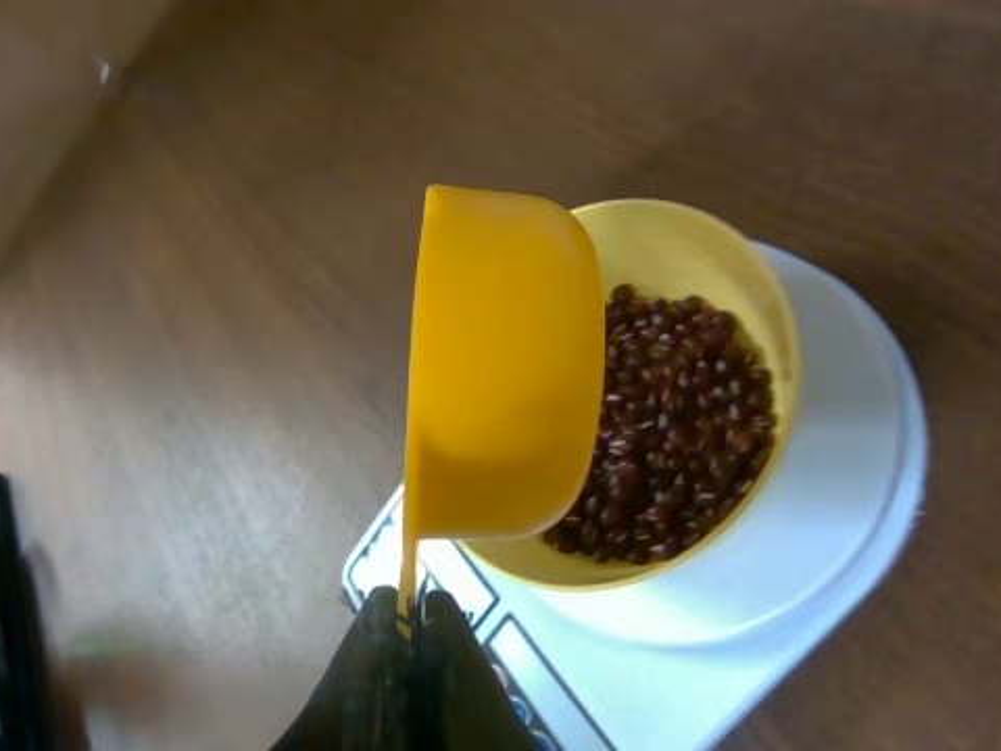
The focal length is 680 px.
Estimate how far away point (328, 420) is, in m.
0.382
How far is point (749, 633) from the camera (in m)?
0.196
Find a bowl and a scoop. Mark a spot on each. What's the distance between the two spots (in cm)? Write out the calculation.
Bowl: at (668, 249), depth ~ 21.4 cm
Scoop: at (505, 316), depth ~ 10.5 cm
Gap across the image ~ 7.2 cm
Depth gap = 21.4 - 10.5 = 10.9 cm
Total distance = sqrt(gap across the image**2 + depth gap**2) = sqrt(7.2**2 + 10.9**2) = 13.1 cm
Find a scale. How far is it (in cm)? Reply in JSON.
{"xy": [641, 664], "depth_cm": 21.9}
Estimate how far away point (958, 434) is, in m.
0.210
